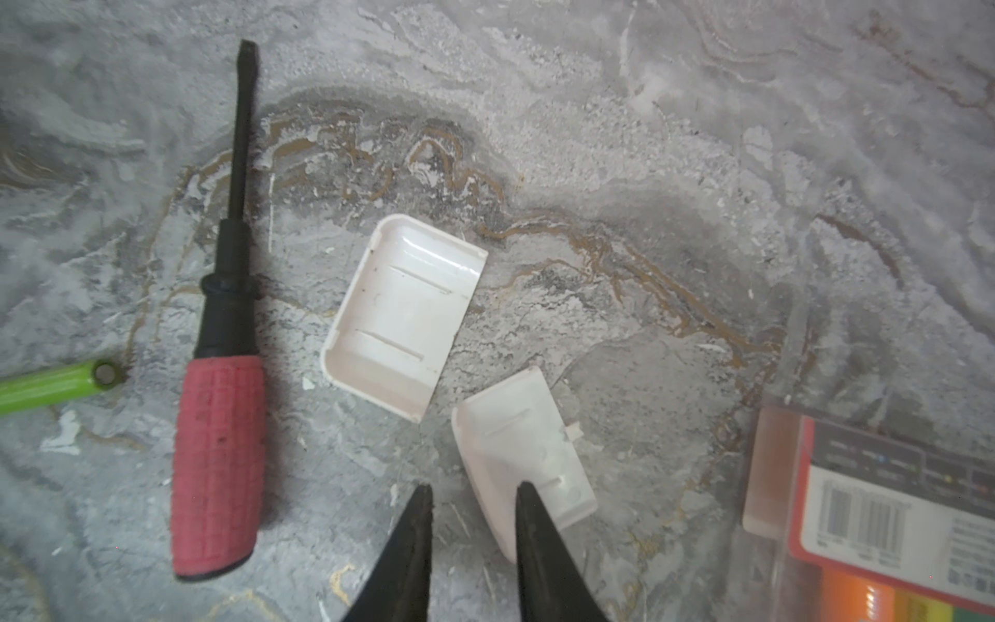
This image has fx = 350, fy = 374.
**Question:** Left or right of the claw is the white battery cover seen at <528, 458>?
1) right 2) left
**Answer:** 1

**Question:** Left or right of the claw is the barcode seen at <872, 512>?
1) right 2) left
**Answer:** 1

**Question:** Distance from the jaw tips to the white battery cover seen at <528, 458> along the approach axis?
1) 18.2 centimetres 2) 4.2 centimetres 3) 8.7 centimetres 4) 2.0 centimetres
**Answer:** 4

**Question:** From the gripper's perspective, how far above or below its aim is the barcode seen at <872, 512>? Use cm.
**Answer:** 1.1 centimetres down.

